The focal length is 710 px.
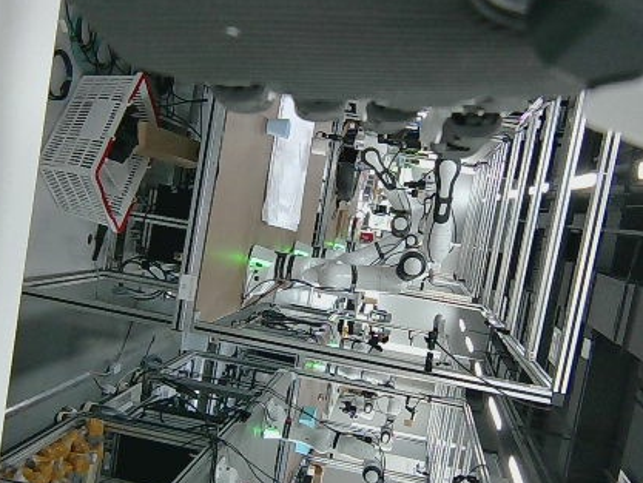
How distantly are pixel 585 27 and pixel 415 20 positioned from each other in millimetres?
22

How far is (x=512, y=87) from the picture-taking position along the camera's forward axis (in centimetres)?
10.8

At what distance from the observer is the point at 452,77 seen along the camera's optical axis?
0.355 ft

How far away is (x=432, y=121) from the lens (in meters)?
0.204

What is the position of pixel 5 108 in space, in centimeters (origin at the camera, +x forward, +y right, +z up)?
(100.0, -43.8, 18.3)

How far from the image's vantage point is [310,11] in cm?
9.7

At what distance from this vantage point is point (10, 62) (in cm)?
99.7

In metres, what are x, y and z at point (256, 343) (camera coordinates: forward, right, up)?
(2.280, -0.208, -0.328)

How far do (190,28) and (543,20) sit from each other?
49 millimetres

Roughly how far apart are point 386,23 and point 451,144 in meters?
0.115

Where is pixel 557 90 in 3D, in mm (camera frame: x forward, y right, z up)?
(108, 35, 23)

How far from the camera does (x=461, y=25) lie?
96mm

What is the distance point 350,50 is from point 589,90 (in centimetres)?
3.5

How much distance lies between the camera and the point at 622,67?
0.298 ft

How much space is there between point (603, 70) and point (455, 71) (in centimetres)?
2.3

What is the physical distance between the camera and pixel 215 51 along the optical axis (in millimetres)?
109

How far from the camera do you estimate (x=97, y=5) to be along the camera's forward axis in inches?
4.11
